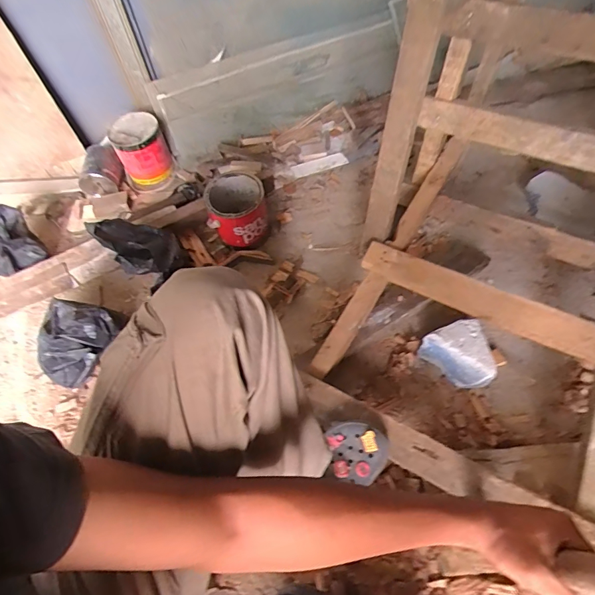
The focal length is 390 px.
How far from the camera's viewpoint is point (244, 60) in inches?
48.84

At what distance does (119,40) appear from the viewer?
1122 mm

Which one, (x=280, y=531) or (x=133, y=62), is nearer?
(x=280, y=531)

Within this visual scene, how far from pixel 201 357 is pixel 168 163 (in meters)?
1.059

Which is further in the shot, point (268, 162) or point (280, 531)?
point (268, 162)

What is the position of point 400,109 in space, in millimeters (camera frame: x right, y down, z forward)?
(178, -323, 672)

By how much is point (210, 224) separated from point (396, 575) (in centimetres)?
82.4

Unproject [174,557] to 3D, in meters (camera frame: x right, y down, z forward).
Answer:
(-0.093, 0.198, 0.297)

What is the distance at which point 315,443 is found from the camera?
52.4cm

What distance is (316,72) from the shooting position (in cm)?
135.1

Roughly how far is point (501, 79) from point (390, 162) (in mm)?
1088

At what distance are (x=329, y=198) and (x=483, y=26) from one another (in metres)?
0.569

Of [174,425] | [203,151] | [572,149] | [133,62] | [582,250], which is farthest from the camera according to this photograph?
[203,151]

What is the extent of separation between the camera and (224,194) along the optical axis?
1051mm

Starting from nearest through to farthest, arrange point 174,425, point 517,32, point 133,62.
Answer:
point 174,425 < point 517,32 < point 133,62

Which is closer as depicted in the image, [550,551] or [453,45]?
[550,551]

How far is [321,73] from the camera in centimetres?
135.9

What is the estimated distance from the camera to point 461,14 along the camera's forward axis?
0.703m

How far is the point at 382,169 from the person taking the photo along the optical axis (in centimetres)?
74.3

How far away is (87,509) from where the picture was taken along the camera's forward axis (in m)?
0.261

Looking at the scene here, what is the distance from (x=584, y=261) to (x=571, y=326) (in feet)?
0.695

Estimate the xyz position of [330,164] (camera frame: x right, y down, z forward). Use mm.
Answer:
(104, -421, 1233)

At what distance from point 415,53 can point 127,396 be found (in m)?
0.623
